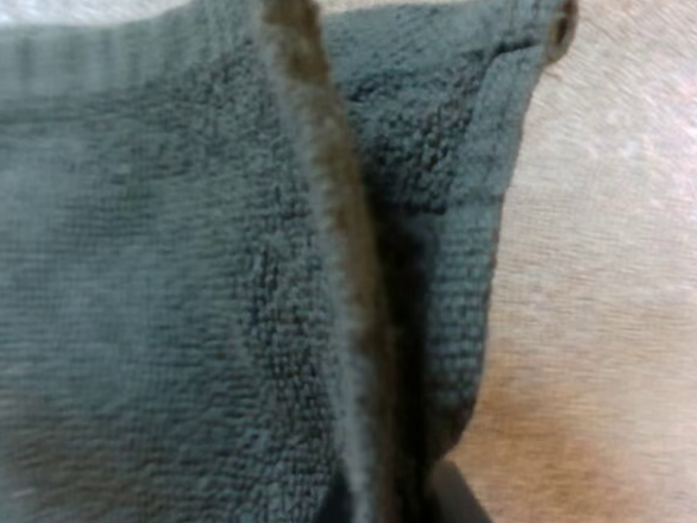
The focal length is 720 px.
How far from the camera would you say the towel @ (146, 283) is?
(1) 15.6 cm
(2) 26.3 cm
(1) 15.6 cm
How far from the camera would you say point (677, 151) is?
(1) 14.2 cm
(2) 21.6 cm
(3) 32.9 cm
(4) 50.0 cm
(2) 21.6 cm
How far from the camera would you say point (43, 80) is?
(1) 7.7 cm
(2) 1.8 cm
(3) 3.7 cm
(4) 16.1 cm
(4) 16.1 cm
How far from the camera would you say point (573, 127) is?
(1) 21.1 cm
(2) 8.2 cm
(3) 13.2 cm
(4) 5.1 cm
(1) 21.1 cm
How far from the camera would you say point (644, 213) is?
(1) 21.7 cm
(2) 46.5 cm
(1) 21.7 cm
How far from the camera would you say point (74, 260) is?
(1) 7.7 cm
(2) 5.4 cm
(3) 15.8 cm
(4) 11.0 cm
(3) 15.8 cm
